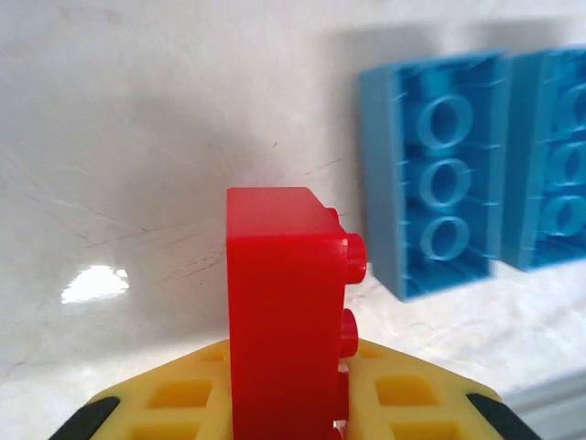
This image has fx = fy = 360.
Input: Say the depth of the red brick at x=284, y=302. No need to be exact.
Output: About 0.05 m.
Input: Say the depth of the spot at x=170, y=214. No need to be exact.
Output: About 0.10 m.
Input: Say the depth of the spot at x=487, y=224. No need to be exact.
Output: About 0.10 m.
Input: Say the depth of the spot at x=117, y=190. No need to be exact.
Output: About 0.10 m.
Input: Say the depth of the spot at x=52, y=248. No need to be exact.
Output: About 0.10 m.
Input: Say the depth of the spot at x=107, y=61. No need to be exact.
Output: About 0.09 m.
